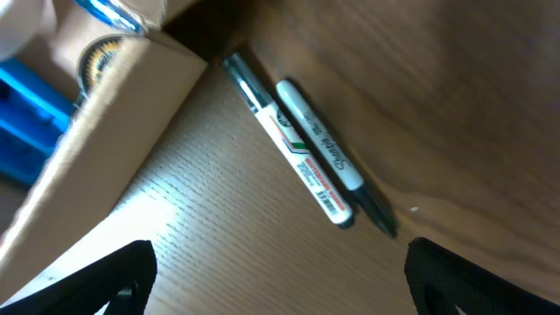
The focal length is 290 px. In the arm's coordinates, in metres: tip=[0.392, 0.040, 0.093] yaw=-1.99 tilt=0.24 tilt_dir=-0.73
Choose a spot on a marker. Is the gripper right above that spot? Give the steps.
Marker: pixel (378, 211)
Going straight down, the gripper lands at: (266, 175)
Error right in the image: about 0.078 m
Error up in the image: about -0.024 m
Image right, in the arm's axes = (cos(yaw), sin(yaw)) = (cos(-1.99), sin(-1.99)) = (-0.407, -0.913)
Image up, in the arm's axes = (-sin(yaw), cos(yaw)) = (0.913, -0.407)
Move = error right * image right + error up * image up = 0.078 * (-0.407, -0.913) + (-0.024) * (0.913, -0.407) = (-0.054, -0.061) m
Goal = tip + move = (0.392, 0.040) + (-0.054, -0.061) = (0.338, -0.021) m
Length of the move = sqrt((-0.054)^2 + (-0.061)^2) = 0.081 m
Lined up (within 0.02 m)? 0.081 >= 0.02, so no
